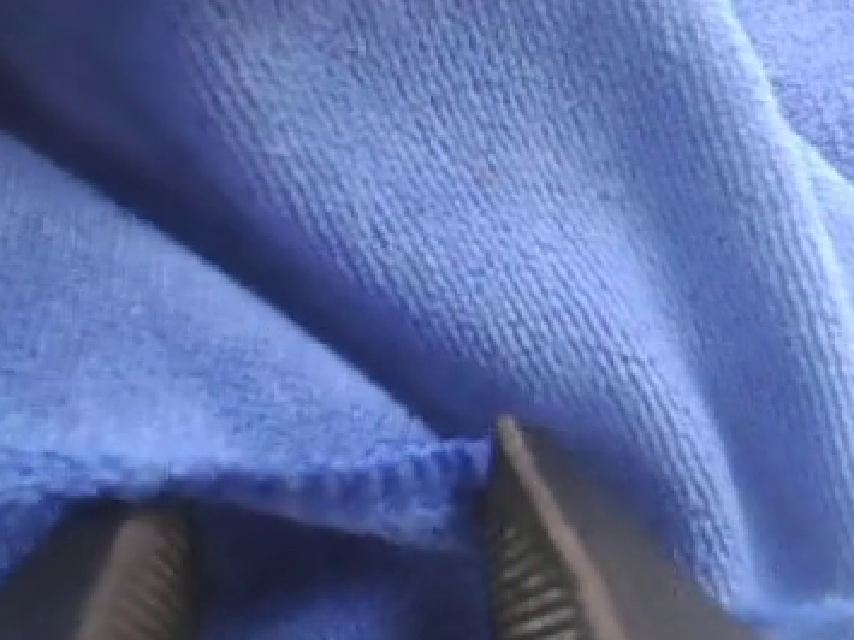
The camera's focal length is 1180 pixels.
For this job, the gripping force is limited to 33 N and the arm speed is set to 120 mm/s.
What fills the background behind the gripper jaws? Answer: The background is filled with soft blue fabric.
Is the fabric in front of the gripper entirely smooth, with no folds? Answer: No, it is folded.
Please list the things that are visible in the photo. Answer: A blue cloth and two gripper jaws.
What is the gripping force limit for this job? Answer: The gripping force is limited to 33 N.
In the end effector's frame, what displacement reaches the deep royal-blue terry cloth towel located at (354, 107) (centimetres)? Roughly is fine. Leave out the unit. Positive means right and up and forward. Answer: [0, 4, 0]
